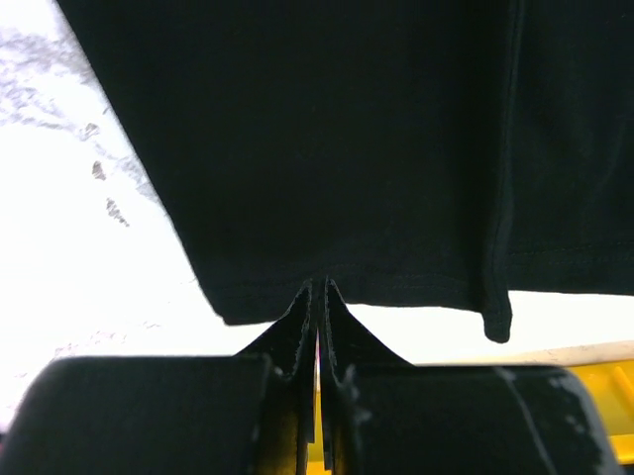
Prompt: What depth would a depth sensor at the camera report for the spot at (279, 153) (inches)? No need to be exact.
Response: 6 in

Prompt: Less than 1.6 in between the lens and the spot at (296, 448)? Write 1 for yes and 0 for no.
Response: 0

Prompt: camera to the spot at (576, 322) distance pls
Report lengths in inches. No need to be exact.
Response: 9 in

Prompt: What's the z-distance of the spot at (104, 278) from the camera (inches)? No need to be exact.
Response: 8 in

Prompt: Let me know the depth of the spot at (213, 202). Report lengths in inches. No need to be exact.
Response: 6 in

Prompt: Find the depth of the spot at (335, 264). Report lengths in inches. No need to be exact.
Response: 7 in

Prompt: Checking: how far is the spot at (557, 167) from my camera right now (inches)? No need to be exact.
Response: 6 in

